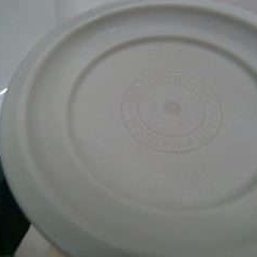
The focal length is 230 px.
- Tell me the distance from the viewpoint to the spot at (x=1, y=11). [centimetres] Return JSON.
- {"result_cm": 14.9}
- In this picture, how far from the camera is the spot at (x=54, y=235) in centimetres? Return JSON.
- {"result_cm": 5.5}
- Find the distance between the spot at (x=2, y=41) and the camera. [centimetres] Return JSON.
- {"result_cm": 15.6}
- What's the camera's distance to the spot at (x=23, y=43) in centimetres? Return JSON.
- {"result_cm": 16.8}
